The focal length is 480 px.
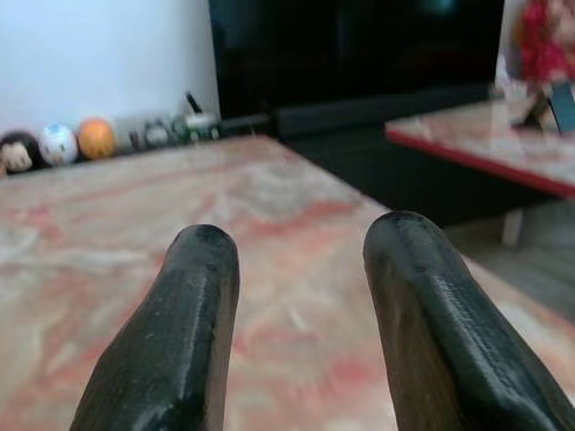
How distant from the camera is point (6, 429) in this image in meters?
0.274

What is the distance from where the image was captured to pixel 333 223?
1.684ft

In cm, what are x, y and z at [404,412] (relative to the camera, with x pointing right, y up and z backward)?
(2.0, -3.4, -8.1)

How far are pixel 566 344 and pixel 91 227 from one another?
47.6 cm

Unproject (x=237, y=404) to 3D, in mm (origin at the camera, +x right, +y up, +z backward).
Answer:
(-31, -116, -285)

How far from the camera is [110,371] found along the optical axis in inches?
2.34

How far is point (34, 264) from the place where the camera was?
1.522 feet

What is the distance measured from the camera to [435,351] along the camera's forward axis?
65 millimetres

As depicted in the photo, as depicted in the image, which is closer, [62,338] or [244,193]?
[62,338]

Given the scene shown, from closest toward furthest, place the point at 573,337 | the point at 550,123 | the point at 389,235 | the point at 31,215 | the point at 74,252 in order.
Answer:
the point at 389,235, the point at 573,337, the point at 74,252, the point at 31,215, the point at 550,123

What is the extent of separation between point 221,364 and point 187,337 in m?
0.011

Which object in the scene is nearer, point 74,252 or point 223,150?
point 74,252

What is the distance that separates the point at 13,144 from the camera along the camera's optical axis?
123.0cm

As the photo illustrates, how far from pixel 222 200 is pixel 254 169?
127 mm

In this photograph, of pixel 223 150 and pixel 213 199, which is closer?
pixel 213 199

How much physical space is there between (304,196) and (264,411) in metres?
0.341

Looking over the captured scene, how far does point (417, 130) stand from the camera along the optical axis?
0.853 m

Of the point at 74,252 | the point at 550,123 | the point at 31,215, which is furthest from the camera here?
the point at 550,123

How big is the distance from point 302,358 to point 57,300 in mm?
226

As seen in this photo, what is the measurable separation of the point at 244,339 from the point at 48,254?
264 mm

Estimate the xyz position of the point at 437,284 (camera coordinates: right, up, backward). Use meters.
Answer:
(0.023, -0.011, -0.074)

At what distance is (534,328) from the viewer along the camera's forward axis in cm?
33.9

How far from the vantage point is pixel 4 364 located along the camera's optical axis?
32.9 centimetres
